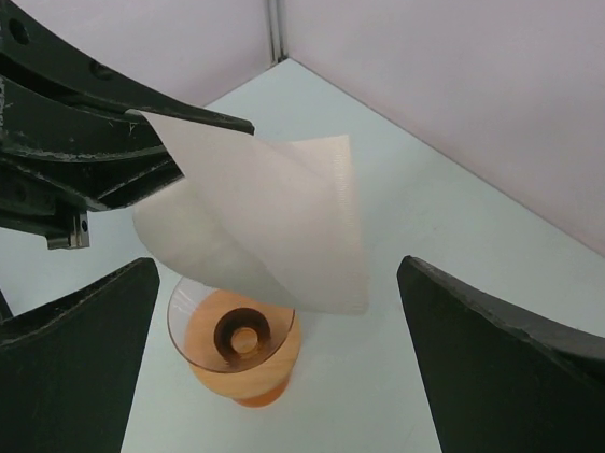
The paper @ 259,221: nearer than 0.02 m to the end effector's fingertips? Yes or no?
no
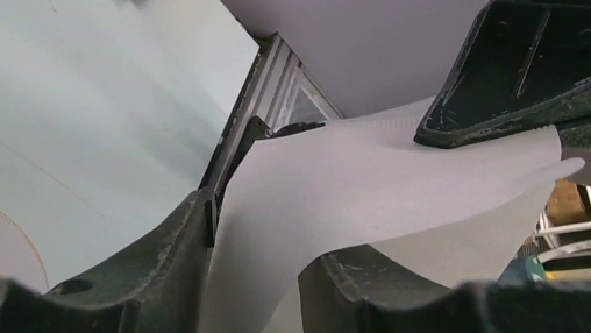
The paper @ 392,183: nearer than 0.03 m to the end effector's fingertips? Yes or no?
no
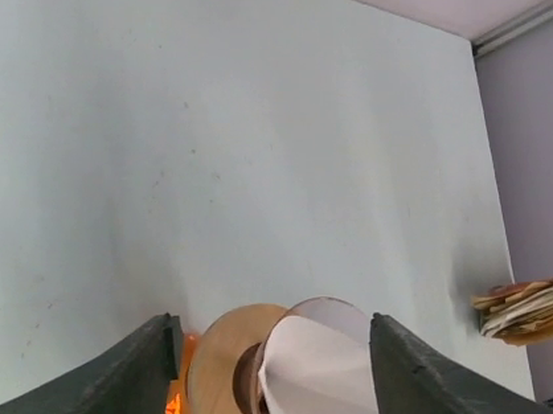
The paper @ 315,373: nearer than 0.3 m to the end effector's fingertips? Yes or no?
yes
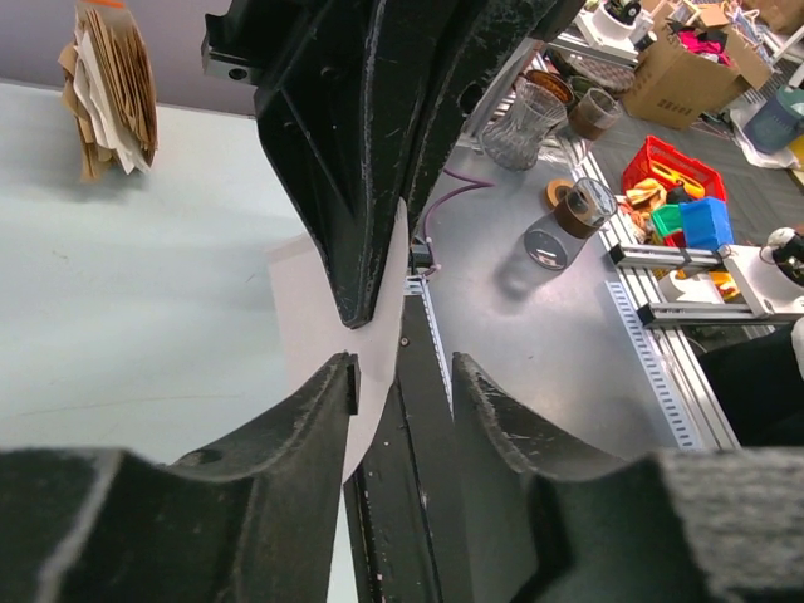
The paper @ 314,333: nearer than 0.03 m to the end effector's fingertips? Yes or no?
no
